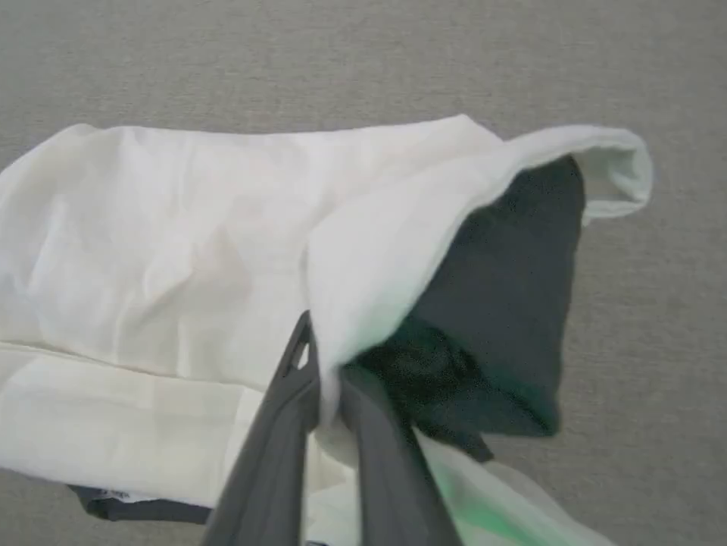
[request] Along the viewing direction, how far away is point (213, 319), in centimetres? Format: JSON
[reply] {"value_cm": 16.6}
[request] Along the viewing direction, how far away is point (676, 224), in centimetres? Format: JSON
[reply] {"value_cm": 18.8}
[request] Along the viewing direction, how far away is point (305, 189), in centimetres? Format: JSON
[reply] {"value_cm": 18.0}
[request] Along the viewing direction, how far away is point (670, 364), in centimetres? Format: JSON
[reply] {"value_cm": 17.0}
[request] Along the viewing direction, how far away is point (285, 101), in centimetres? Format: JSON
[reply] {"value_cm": 22.4}
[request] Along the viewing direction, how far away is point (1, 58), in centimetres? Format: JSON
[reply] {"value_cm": 26.5}
